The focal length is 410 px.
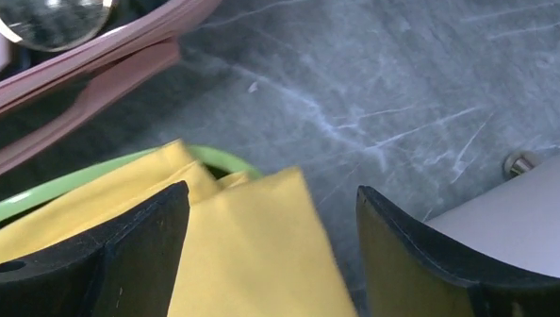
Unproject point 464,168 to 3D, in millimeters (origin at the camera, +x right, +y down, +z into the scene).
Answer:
(149, 8, 328)

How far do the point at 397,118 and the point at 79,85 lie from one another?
220 mm

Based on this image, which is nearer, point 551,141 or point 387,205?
point 387,205

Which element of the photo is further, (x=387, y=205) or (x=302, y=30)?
(x=302, y=30)

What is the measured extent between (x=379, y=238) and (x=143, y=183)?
13.1 centimetres

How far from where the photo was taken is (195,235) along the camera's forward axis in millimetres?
182

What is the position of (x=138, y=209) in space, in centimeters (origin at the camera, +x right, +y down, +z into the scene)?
(-4.0, 1.4, 11.7)

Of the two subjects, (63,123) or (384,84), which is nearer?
(63,123)

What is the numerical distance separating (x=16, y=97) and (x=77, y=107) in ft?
0.123

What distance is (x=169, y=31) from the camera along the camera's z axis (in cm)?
18.2

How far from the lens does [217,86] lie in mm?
287

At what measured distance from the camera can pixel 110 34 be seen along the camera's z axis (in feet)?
0.549

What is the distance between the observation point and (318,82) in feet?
0.980

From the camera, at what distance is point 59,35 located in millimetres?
187

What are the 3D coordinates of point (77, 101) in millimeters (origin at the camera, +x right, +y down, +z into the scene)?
(-99, -28, 199)

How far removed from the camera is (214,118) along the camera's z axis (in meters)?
0.290

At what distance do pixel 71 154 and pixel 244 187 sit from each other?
158mm

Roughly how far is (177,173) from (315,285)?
84 mm

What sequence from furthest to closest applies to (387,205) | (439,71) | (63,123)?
(439,71), (63,123), (387,205)

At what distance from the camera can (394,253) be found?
9.6cm

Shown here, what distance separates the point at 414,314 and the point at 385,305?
0.93 inches

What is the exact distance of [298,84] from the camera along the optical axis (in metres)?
0.296

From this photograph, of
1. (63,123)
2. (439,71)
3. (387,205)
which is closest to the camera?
(387,205)
